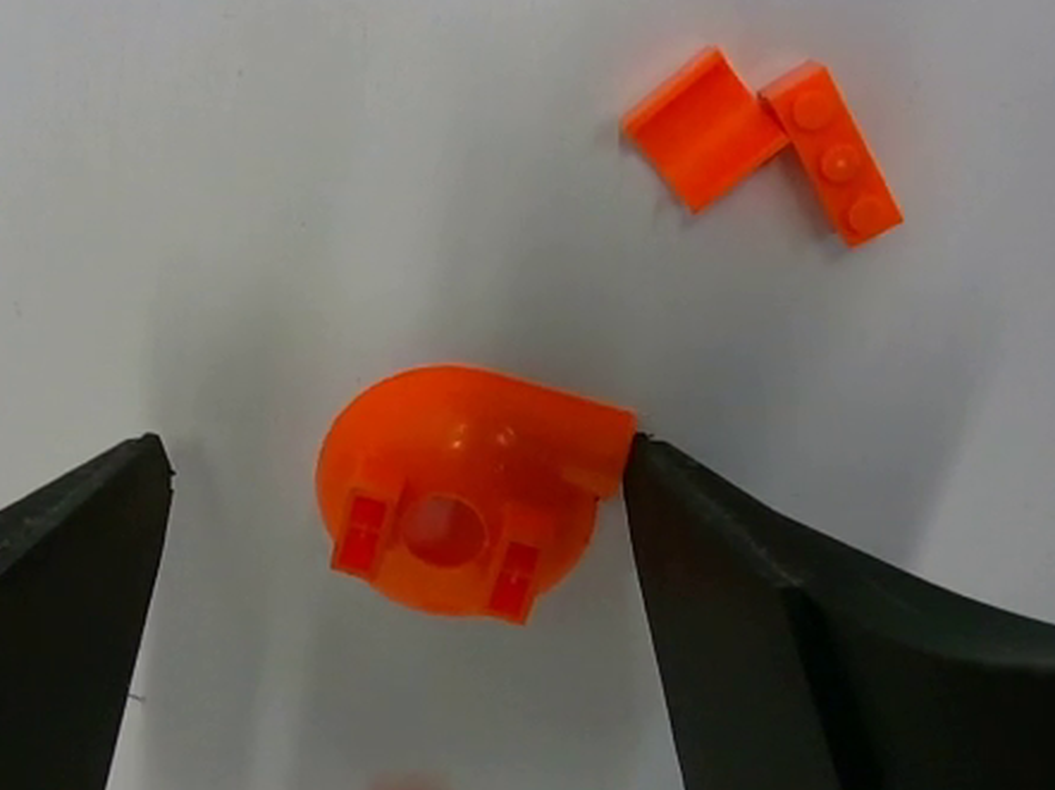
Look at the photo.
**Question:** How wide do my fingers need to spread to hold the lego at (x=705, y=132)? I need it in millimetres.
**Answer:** 15 mm

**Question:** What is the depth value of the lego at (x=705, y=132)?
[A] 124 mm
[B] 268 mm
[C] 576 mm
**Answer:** [A] 124 mm

